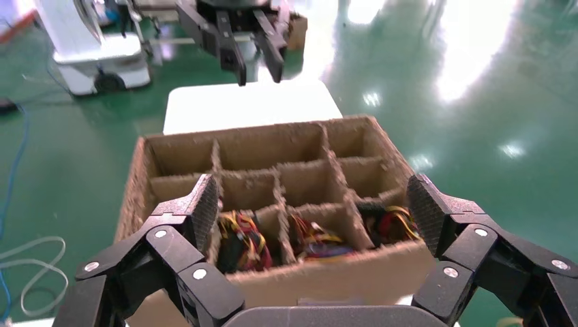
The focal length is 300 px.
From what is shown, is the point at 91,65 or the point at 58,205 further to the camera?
the point at 91,65

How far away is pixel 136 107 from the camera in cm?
230.7

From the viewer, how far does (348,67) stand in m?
2.95

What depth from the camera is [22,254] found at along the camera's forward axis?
56.13 inches

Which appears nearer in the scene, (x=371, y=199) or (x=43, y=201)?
(x=371, y=199)

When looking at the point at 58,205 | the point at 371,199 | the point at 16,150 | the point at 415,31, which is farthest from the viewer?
the point at 415,31

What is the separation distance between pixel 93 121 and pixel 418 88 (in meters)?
2.71

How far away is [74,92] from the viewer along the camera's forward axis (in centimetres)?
231.1

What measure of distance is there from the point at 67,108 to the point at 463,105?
10.591 ft

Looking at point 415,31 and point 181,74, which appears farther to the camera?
point 415,31

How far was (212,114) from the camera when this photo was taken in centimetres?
99.1

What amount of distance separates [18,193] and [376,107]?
2485 millimetres

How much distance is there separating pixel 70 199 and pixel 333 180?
179.4 cm

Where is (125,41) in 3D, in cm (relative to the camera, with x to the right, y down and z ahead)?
(-133.1, -100.1, 236.1)

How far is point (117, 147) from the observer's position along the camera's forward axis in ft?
6.50

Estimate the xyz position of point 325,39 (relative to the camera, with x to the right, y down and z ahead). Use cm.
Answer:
(38.9, -144.5, 337.3)

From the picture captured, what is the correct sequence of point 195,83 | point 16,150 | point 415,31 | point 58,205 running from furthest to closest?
point 415,31, point 195,83, point 16,150, point 58,205

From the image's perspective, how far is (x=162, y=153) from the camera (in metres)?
0.48

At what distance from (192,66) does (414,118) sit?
204.0cm

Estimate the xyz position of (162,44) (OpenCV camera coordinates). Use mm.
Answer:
(-1346, -1279, 3090)

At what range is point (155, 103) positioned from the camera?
2.36 metres

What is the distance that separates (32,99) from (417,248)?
9.920ft

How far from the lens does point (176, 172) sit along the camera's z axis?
1.654ft
